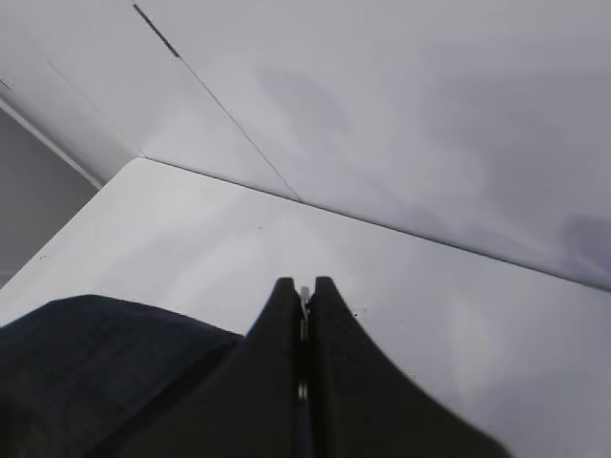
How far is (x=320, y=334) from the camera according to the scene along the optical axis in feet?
0.293

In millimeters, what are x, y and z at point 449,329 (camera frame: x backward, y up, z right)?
(-274, -69, 82)

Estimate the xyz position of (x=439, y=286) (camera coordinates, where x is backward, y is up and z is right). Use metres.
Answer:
(-0.297, -0.048, 0.083)

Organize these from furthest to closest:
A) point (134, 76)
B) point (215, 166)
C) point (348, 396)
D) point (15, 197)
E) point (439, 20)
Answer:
1. point (15, 197)
2. point (215, 166)
3. point (134, 76)
4. point (439, 20)
5. point (348, 396)

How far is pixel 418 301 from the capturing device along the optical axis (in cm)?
29.7

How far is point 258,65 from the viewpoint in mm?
282

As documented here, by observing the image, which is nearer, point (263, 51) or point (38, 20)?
point (263, 51)

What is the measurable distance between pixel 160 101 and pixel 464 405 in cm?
34.6

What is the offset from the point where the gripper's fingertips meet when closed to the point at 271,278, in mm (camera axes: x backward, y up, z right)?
(-267, -30, -29)

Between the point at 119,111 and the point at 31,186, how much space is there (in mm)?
557

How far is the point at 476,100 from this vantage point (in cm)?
20.1

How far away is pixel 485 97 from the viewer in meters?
0.197

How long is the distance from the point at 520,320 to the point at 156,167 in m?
0.561

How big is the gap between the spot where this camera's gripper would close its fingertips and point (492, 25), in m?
0.122

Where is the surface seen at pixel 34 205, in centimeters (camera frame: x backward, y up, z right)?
(-96.5, 1.1, -55.7)

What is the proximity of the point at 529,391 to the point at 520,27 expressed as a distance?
0.170 m

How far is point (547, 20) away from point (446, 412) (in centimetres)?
13.9

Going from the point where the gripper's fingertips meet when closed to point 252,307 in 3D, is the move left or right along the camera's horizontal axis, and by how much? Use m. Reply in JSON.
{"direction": "left", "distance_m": 0.043}

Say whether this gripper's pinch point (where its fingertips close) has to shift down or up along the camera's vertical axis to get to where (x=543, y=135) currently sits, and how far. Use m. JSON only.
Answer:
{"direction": "up", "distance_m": 0.057}

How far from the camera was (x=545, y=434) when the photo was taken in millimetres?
214

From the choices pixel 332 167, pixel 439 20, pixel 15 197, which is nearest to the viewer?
pixel 439 20

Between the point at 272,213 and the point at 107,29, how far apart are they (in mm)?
206

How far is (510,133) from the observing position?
0.206 m

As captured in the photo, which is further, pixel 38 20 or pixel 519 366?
pixel 38 20

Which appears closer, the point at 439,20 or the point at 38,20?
the point at 439,20

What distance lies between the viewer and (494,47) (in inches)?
6.85

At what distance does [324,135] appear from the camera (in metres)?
0.305
